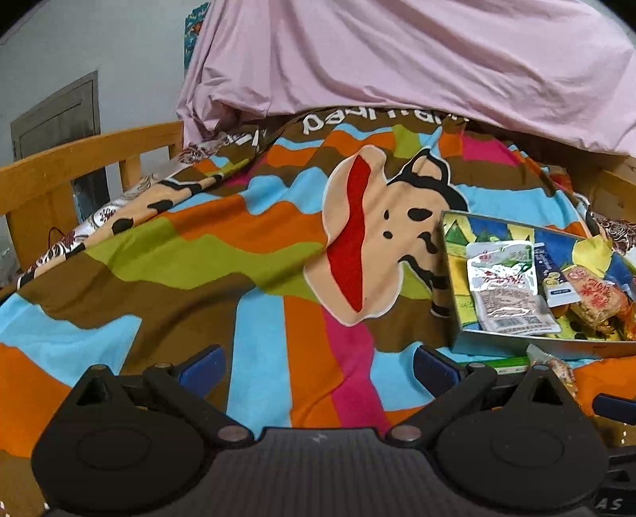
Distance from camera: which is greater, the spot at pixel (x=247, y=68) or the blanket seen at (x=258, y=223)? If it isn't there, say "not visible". The spot at pixel (x=247, y=68)
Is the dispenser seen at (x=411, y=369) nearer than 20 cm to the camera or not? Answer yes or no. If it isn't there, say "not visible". not visible
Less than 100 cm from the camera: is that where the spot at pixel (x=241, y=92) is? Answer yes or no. Yes
